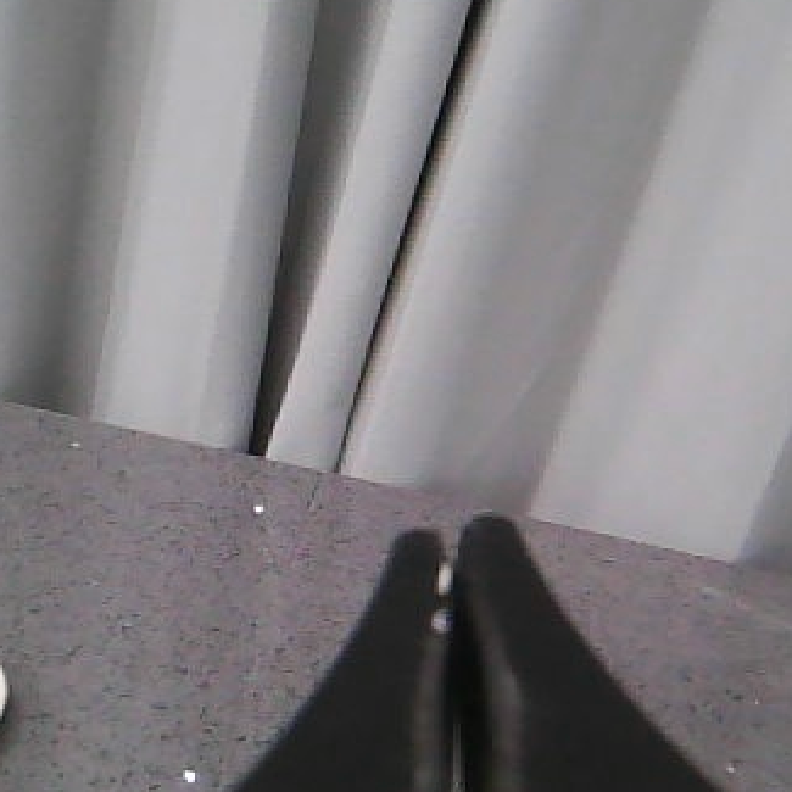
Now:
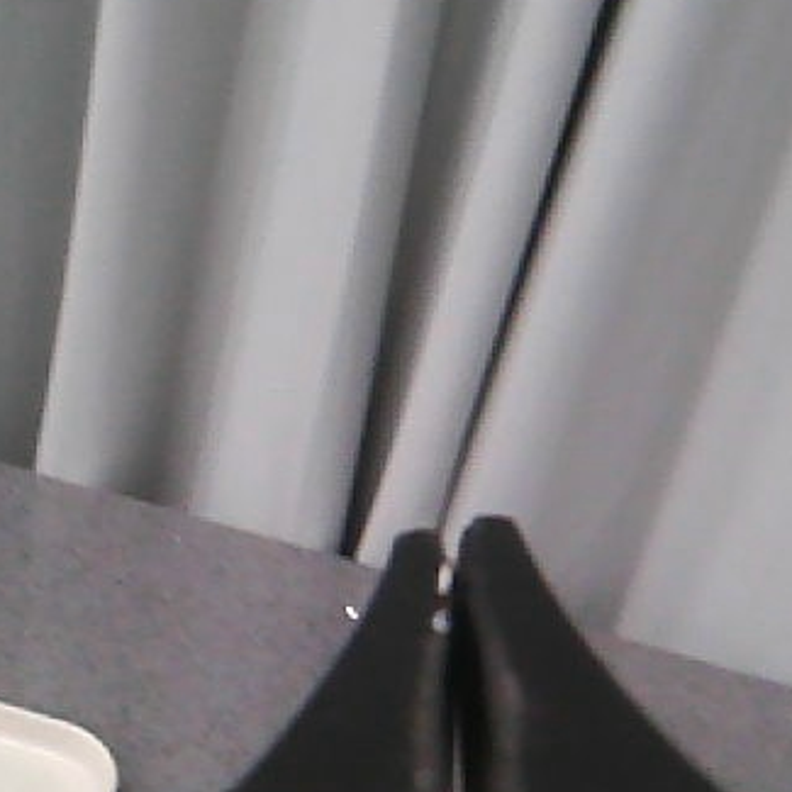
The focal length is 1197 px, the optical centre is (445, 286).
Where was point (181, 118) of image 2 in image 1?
[47, 2]
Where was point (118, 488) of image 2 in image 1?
[12, 396]
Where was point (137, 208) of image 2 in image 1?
[6, 101]
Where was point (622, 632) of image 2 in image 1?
[535, 512]
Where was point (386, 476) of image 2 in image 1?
[288, 371]
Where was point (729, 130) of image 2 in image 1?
out of view
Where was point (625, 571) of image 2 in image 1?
[535, 453]
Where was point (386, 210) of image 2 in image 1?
[271, 95]
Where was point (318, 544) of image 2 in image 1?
[223, 442]
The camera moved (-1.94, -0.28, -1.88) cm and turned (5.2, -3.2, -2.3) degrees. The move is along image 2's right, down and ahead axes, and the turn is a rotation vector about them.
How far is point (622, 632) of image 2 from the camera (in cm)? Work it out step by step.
Match in image 1: (535, 512)
Lens distortion: small
Corrected for the turn = (535, 512) rotated by (-5.2, 3.2, 2.3) degrees = (594, 633)
Shift in x = 594 − 622 = -28 px
Pixels from centre = 594 − 445 = 149 px
Depth = (focal length × move right − pixels from centre × move ahead) / shift = (1197 × (-1.94) − 149 × (-1.88)) / (-28) = (-2322.18 − (-280.12)) / (-28) = -2042.06 / (-28) = 72.9 cm
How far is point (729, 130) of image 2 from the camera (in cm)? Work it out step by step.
Match in image 1: out of view, so can't triangulate
Depth by eye ≈ 63.9 cm
